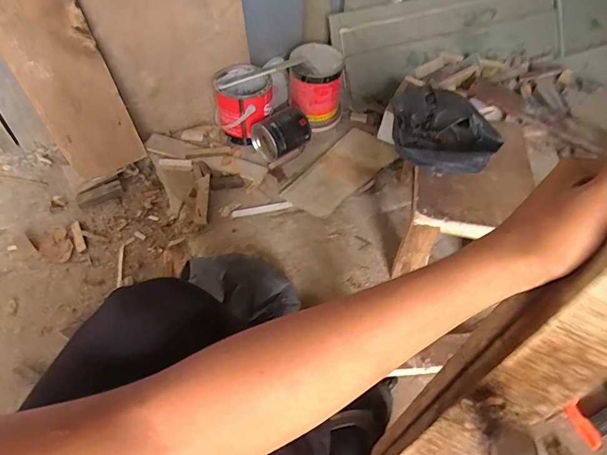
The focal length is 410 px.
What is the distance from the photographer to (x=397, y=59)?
1244 mm

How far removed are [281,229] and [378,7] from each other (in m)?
0.748

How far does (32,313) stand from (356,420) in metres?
0.696

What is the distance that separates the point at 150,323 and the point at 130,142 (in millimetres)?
880

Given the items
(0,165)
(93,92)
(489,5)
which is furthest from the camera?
(489,5)

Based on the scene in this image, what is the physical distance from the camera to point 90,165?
1.070 meters

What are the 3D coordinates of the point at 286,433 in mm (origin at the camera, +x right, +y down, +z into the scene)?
(-11, 131, 261)

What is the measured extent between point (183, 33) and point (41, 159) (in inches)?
21.03

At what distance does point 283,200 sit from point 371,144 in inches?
12.80

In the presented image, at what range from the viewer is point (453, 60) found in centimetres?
130.1

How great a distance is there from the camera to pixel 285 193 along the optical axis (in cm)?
103.4

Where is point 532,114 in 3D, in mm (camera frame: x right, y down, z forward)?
(675, -333, 1202)

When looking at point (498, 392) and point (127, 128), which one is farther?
point (127, 128)

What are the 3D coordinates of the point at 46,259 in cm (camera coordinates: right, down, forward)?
(-59.4, 7.3, 94.4)

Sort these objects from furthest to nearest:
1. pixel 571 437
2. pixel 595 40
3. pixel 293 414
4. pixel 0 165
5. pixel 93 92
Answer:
1. pixel 595 40
2. pixel 0 165
3. pixel 93 92
4. pixel 571 437
5. pixel 293 414

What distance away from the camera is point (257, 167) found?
1.084 m

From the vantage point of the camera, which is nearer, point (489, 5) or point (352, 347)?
point (352, 347)

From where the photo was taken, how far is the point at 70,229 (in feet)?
3.208

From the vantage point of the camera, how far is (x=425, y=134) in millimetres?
816

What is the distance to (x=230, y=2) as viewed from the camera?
3.332ft

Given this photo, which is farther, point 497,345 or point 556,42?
point 556,42

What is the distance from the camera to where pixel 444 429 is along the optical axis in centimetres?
38.7

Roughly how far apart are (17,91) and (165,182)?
0.419m
